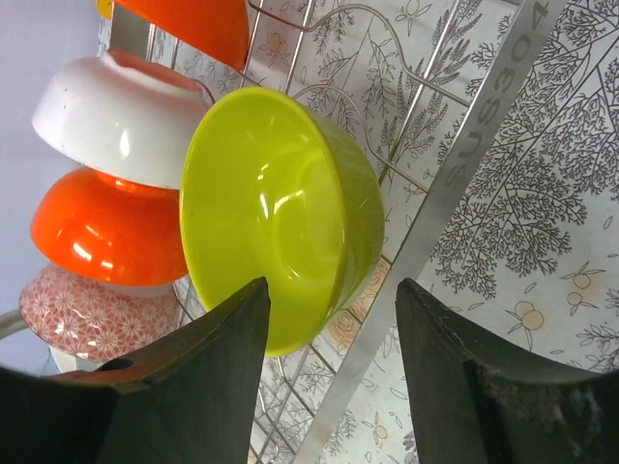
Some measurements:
The photo shows the lime-green bowl seen at x=283, y=217, relative to the patterned bowl seen at x=99, y=319, on the right.
The way the orange-red bowl seen at x=103, y=229 must go, vertically in the frame, to land at the patterned bowl seen at x=99, y=319 is down.
direction to move the orange-red bowl seen at x=103, y=229 to reach the lime-green bowl seen at x=283, y=217, left or right: right
